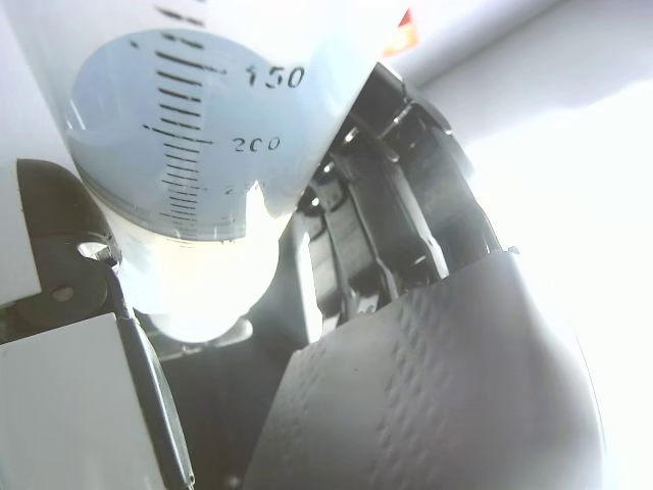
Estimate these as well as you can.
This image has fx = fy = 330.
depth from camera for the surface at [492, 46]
About 0.311 metres

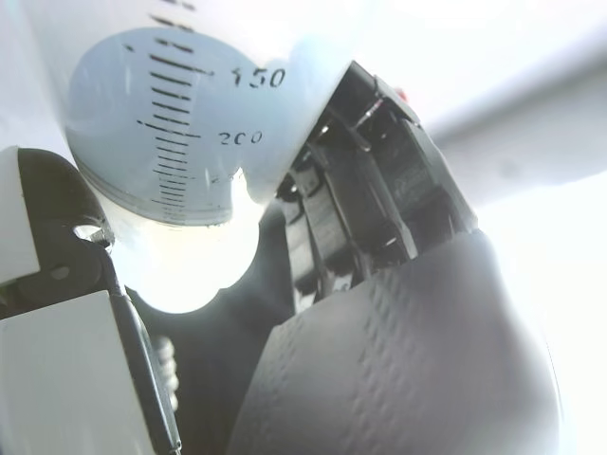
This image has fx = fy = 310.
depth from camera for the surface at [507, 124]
About 0.305 metres

